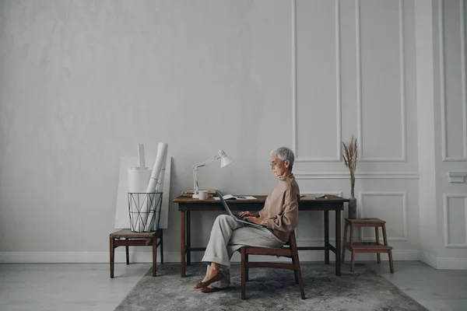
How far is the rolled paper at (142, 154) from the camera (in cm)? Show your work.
Edges: (140, 143), (142, 168)
Physical size ≈ 28.8 cm
Apparent size = sqrt((142 - 140)^2 + (168 - 143)^2) = 25 px
Focal length ≈ 360 px
Depth = focal length * physical size / apparent size = 360 * 28.8 / 25 = 414.7 cm
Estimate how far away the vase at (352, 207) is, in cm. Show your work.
Edges: (352, 196), (352, 218)
Physical size ≈ 25.9 cm
Apparent size = 218 - 196 = 22 px
Depth = focal length * physical size / apparent size = 360 * 25.9 / 22 = 423.8 cm
